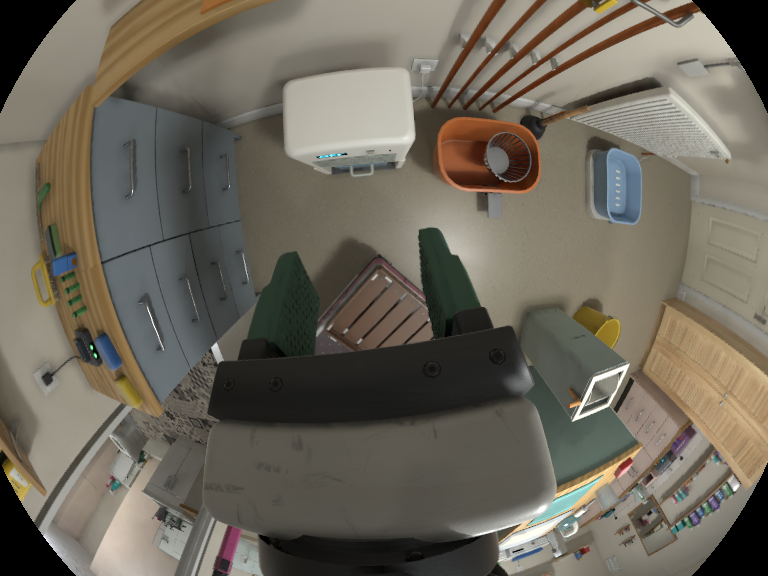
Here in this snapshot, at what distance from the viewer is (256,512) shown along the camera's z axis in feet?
0.126

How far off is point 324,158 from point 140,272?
1.927ft

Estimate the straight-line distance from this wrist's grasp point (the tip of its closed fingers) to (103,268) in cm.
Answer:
64.9

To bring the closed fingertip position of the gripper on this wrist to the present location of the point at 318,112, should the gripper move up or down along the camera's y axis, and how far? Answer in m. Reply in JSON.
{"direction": "up", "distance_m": 0.400}

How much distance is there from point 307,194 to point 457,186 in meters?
0.649

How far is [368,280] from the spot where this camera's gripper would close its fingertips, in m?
0.742

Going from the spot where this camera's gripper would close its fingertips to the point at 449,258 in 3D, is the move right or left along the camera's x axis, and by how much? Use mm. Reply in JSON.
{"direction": "right", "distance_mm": 36}

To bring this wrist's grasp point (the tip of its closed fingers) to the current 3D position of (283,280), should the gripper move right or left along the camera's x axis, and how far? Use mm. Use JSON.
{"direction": "left", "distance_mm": 33}

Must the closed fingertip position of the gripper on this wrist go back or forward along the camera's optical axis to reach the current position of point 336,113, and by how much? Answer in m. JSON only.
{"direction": "forward", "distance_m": 0.355}

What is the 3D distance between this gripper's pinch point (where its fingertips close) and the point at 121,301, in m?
0.662

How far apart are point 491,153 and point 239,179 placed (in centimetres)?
114.6

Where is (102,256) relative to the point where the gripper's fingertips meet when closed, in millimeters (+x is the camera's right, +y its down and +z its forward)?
(-622, -60, 182)

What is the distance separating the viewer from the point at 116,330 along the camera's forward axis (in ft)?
1.114

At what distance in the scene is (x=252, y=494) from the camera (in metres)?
0.042

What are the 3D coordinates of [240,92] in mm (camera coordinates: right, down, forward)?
(-524, -714, 628)

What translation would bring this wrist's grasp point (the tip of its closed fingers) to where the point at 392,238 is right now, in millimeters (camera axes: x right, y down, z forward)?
(49, -212, 998)

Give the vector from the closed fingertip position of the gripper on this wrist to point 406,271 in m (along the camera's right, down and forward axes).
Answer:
(0.116, -0.067, 1.052)

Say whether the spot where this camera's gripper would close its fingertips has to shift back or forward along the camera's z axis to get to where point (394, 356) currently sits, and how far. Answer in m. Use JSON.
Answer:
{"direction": "back", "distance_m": 0.065}

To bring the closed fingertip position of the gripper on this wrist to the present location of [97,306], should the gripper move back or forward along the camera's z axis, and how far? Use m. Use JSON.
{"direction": "forward", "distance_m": 0.174}

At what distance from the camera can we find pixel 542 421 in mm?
975
